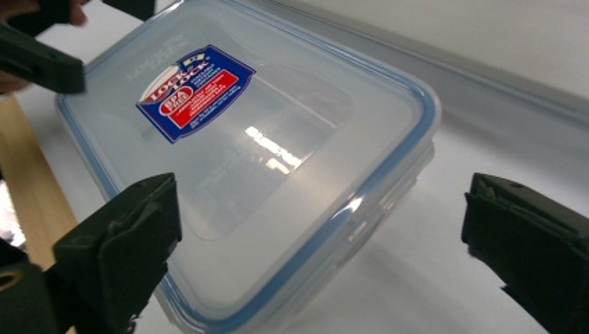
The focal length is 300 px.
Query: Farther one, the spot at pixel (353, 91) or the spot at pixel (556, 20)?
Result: The spot at pixel (556, 20).
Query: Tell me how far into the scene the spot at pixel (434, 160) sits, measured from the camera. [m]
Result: About 0.174 meters.
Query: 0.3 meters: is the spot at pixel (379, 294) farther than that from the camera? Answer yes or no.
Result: No.
